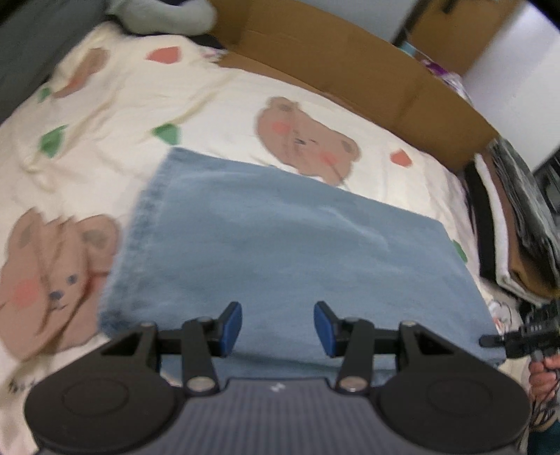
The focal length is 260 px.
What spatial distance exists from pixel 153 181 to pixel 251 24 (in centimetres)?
53.8

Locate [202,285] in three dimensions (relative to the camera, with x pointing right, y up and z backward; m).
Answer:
(-0.063, -0.030, -0.218)

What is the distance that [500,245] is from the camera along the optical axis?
363 millimetres

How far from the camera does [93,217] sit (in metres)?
0.231

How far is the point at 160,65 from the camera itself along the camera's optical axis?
0.359 meters

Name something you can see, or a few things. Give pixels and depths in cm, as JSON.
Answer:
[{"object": "cream bedspread", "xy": [217, 105], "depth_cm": 38.3}, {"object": "blue denim garment", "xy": [280, 245], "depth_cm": 26.2}, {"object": "brown cardboard box", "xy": [350, 60], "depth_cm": 48.9}]

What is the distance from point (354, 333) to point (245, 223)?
190 millimetres

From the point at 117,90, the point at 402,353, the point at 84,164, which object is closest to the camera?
the point at 402,353

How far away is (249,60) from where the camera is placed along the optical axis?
21.51 inches

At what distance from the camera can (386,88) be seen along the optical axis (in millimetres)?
513

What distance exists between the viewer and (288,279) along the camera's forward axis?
9.80 inches

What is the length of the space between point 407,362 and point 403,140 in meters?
0.647

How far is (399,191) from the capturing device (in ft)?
1.411

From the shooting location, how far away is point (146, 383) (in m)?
0.057

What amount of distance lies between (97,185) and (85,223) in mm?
58

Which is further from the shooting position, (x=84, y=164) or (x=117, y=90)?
(x=117, y=90)

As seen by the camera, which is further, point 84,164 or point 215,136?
point 215,136

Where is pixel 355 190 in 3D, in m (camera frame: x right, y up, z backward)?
(0.120, 0.092, -0.388)
